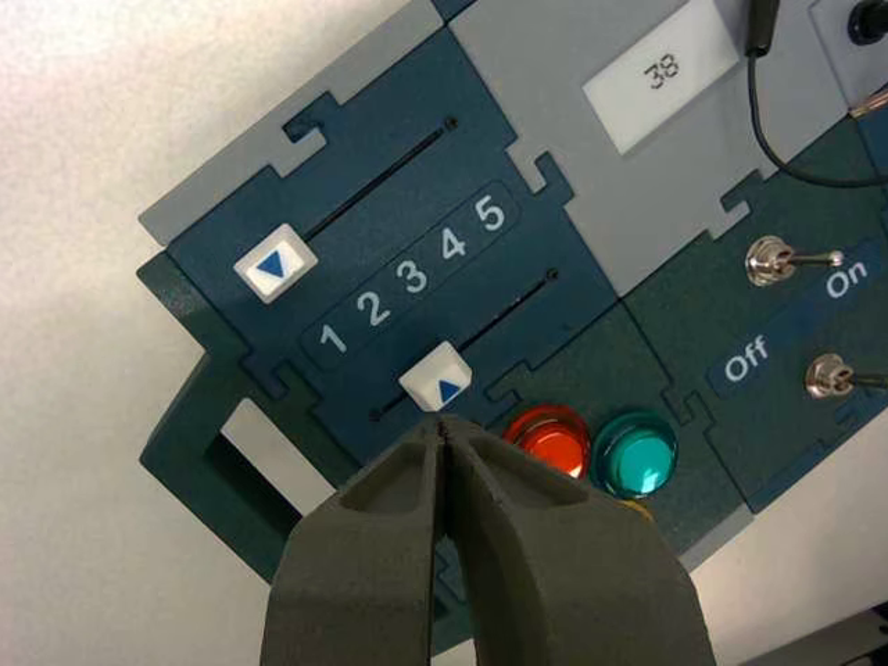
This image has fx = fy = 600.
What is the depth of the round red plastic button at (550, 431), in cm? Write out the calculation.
Physical size ≈ 2.6 cm
Opposite edges: (519, 413), (588, 454)
Size in the image = √((588 − 519)² + (454 − 413)²) = 80 px
Depth = focal length × physical size / size in the image = 600 × 2.6 / 80 = 19.5 cm
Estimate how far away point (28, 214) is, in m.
0.232
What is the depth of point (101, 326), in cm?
24.7
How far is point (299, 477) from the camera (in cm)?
27.9
